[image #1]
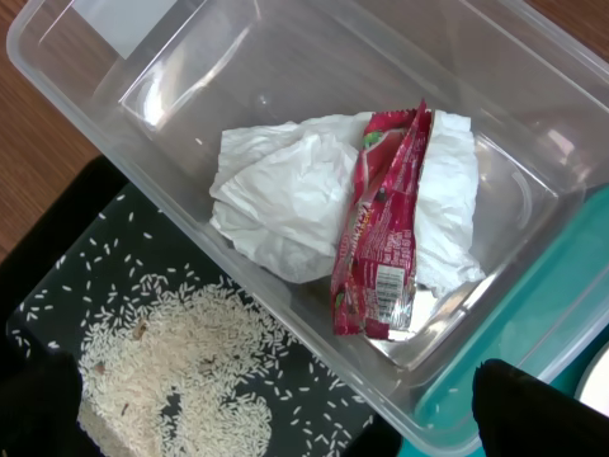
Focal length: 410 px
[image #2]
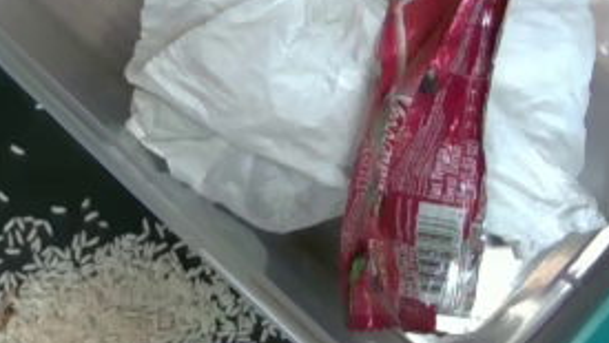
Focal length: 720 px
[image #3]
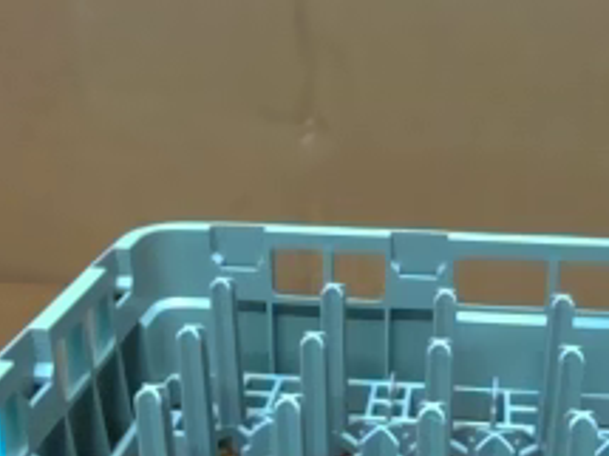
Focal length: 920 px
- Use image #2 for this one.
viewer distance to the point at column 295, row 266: 0.253 m
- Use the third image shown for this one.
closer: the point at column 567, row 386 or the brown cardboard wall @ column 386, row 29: the point at column 567, row 386
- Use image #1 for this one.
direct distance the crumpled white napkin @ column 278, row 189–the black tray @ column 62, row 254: 0.188 m
